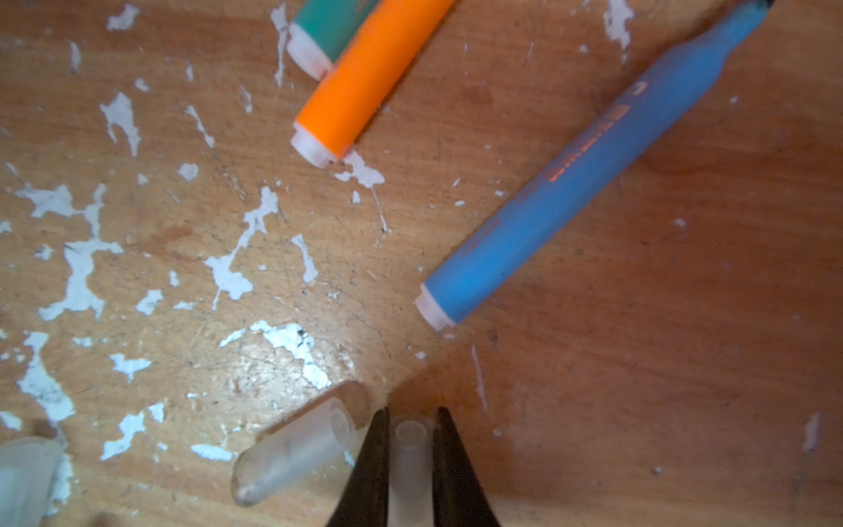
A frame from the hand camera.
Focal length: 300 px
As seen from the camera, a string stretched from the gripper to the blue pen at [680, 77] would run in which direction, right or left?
Right.

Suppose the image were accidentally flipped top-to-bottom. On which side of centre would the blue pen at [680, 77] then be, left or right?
Right.

